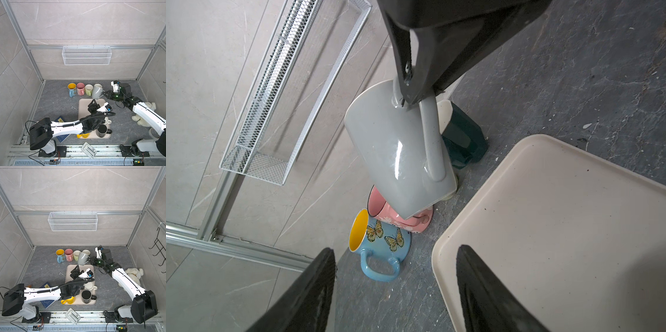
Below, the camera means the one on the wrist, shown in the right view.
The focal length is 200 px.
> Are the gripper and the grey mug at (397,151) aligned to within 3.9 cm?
Yes.
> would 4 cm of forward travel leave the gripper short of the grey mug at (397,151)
Yes.
